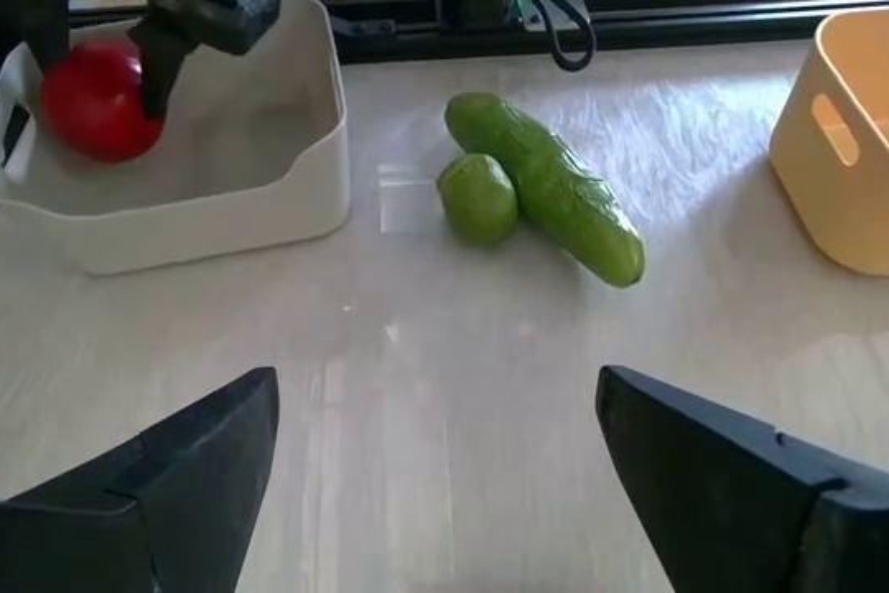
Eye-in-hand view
Does the cucumber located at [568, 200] have to be shifted right or left in the frame to come in line with the gripper?
(1) left
(2) right
Answer: 1
In the frame, are the jaws right or left of the lime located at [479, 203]?
(1) right
(2) left
Answer: 2
Compared to the cucumber, does the red tomato located at [93, 83] lie to the left or the right in this wrist-camera image?
(1) right
(2) left
Answer: 2
Which side of the image would the basket located at [272, 198] move toward on its way to the red tomato located at [93, 83], the left or the right?
(1) right
(2) left
Answer: 2
